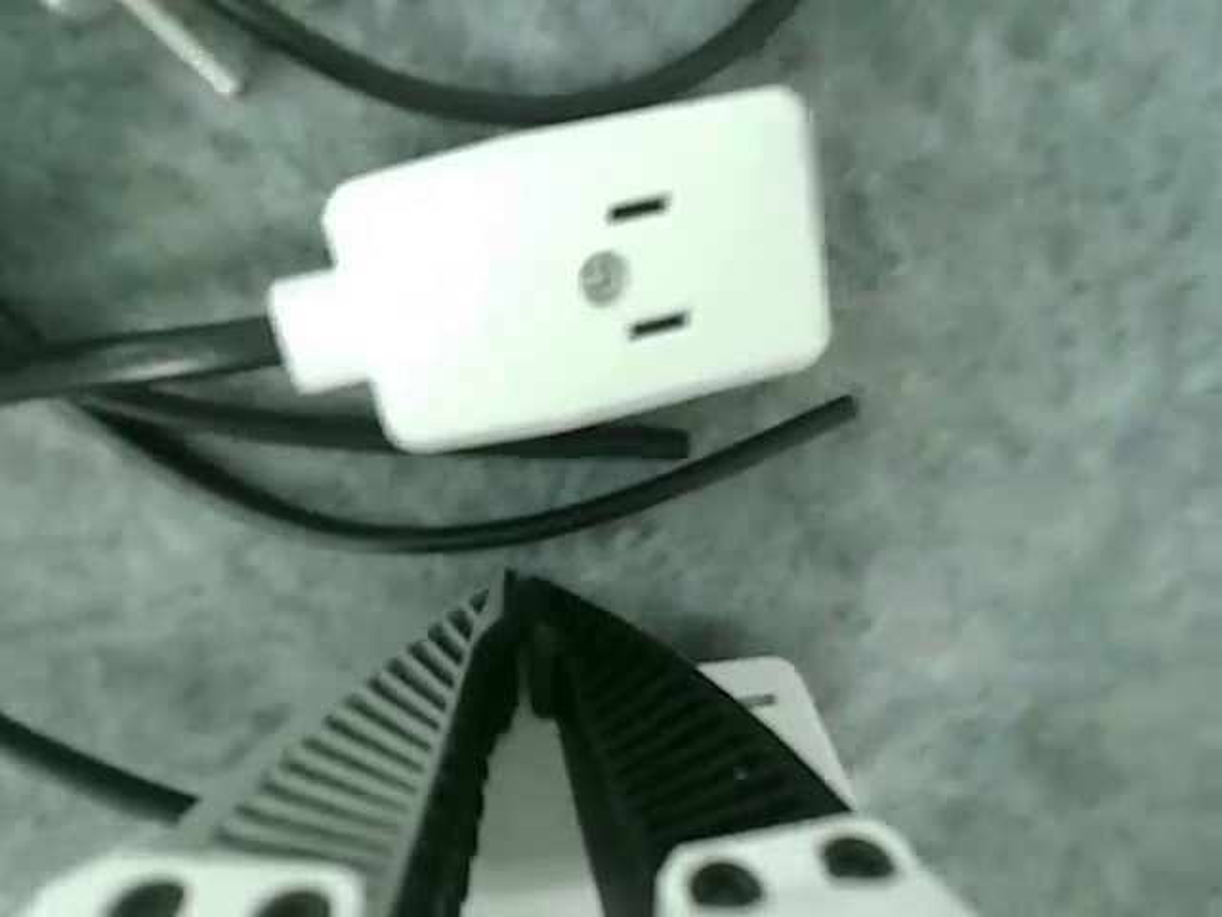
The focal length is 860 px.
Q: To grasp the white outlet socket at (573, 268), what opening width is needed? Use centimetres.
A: 2.9
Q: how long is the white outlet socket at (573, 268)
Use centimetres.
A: 5.7
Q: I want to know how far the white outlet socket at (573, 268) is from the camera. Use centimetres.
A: 8.6
